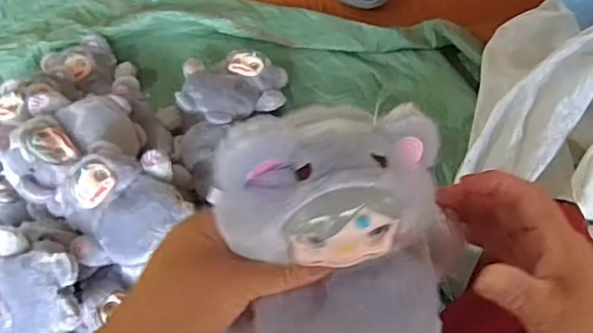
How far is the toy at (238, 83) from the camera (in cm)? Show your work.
Edge pixels: (174, 96), (288, 78)
True span ≈ 20.2 cm
Span in pixels = √((288 - 174)² + (96 - 78)²) = 115 px
Focal length ≈ 560 px
Depth = focal length · true span / span in pixels = 560 · 20.2 / 115 = 98.4 cm
